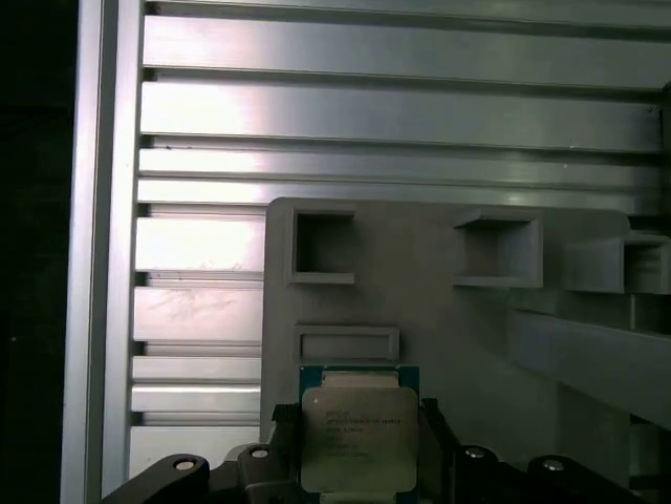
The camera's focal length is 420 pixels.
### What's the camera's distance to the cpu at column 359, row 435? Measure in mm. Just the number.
150

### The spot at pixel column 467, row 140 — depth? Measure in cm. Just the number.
25.1

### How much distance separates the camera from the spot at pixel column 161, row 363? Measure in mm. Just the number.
238

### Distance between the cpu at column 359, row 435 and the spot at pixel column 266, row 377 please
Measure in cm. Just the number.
9.5

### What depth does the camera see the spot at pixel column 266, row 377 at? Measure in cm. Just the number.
23.3

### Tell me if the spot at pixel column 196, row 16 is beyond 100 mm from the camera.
Yes.

